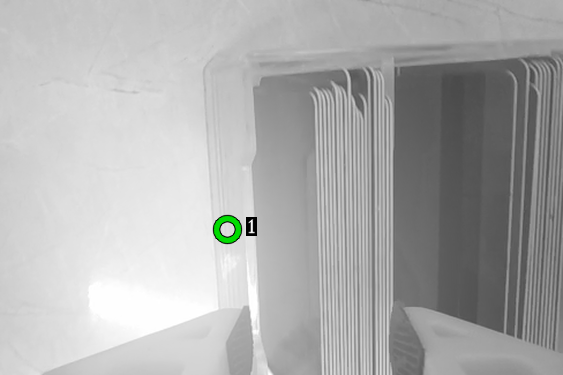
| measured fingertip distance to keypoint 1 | 7.4 cm |
